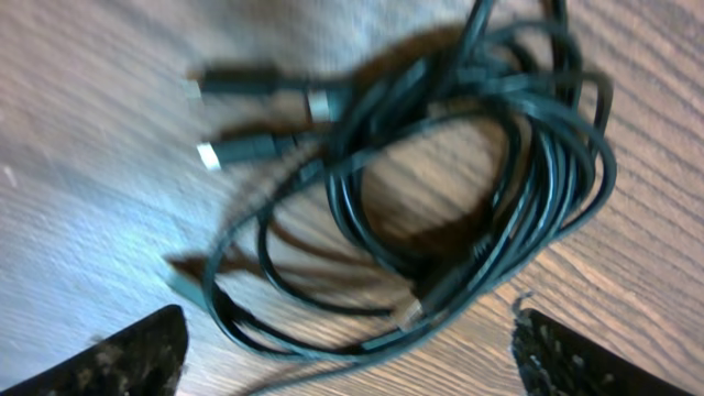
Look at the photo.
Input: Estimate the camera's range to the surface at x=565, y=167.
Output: 0.141 m
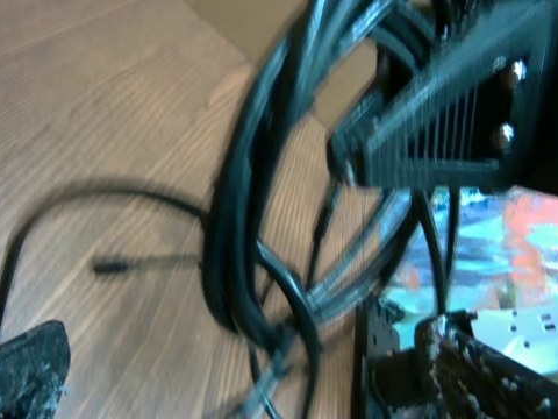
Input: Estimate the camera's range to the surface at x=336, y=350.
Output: 0.517 m
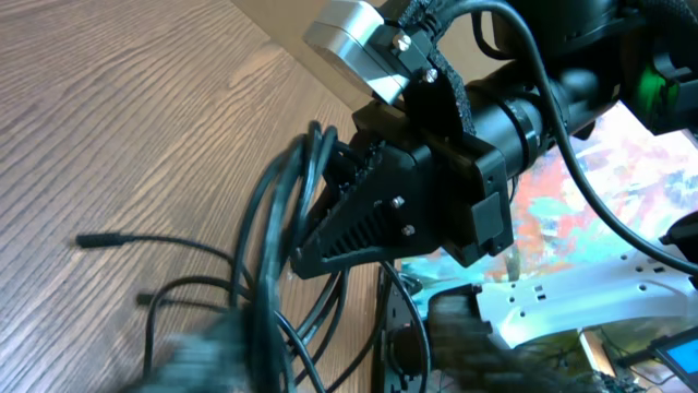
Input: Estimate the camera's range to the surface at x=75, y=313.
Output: 0.287 m
